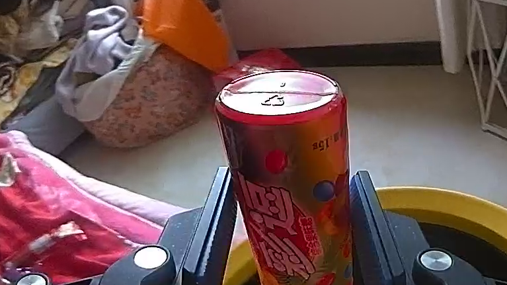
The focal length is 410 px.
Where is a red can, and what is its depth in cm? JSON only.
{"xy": [290, 190], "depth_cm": 10.2}
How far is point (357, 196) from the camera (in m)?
0.11
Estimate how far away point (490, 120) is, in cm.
106.6
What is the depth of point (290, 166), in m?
0.10
